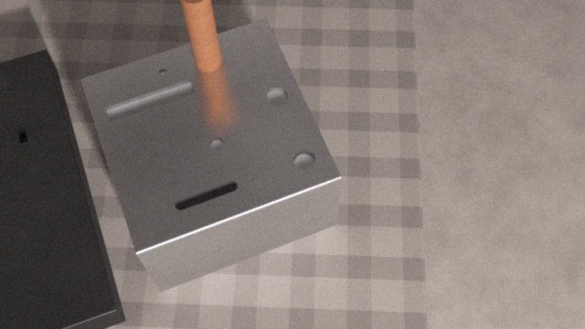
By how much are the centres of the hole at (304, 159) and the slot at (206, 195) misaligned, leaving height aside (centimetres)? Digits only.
6
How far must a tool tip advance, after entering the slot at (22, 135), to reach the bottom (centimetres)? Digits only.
1
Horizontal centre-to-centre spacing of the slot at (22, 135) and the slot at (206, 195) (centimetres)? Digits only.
14
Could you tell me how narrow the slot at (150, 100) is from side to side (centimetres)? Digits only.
1
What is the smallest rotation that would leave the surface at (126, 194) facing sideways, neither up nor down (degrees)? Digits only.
90
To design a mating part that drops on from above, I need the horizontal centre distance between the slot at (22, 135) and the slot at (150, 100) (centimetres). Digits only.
9
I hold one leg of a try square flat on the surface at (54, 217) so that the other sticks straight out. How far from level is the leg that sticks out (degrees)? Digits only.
90
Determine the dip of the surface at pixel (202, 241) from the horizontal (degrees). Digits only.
90
